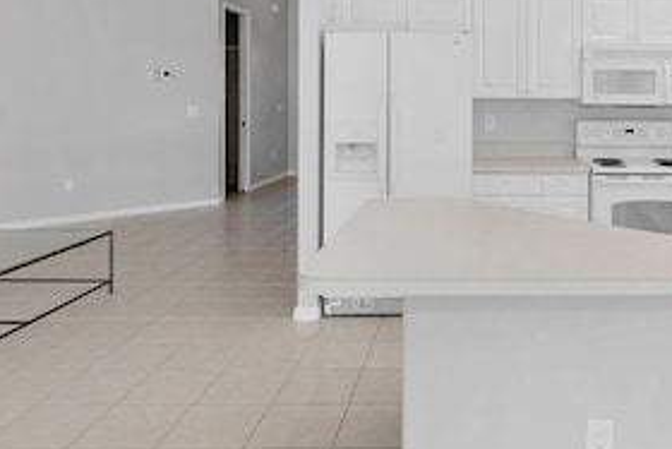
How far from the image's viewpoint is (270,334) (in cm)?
402

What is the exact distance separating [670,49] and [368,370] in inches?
110

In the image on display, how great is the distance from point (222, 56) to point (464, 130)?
481 cm

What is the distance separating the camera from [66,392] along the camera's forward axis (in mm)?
3436

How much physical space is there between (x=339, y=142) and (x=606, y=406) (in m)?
2.56

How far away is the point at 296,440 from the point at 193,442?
39 cm

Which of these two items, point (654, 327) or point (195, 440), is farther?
point (195, 440)

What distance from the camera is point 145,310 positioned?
4592 mm

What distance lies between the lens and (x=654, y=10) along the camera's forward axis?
4115 mm

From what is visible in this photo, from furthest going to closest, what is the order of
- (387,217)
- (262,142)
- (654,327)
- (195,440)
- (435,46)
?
(262,142) → (435,46) → (195,440) → (387,217) → (654,327)

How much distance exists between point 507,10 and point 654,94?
113 cm

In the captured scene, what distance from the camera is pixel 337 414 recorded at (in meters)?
2.99

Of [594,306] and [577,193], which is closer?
[594,306]

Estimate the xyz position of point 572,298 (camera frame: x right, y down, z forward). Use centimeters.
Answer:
(64, 20, 179)

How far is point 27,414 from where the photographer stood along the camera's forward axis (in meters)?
3.23

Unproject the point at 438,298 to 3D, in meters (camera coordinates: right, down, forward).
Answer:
(0.29, 0.20, 1.88)

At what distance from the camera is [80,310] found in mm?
4646

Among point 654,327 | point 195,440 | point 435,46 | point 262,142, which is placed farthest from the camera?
point 262,142

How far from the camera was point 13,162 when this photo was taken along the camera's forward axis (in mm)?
6971

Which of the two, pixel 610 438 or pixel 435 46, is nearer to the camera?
pixel 610 438

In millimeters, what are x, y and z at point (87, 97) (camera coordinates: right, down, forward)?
(-2389, -1316, 7282)

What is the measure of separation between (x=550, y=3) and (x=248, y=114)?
5.85m

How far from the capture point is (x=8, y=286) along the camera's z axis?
5.27 m
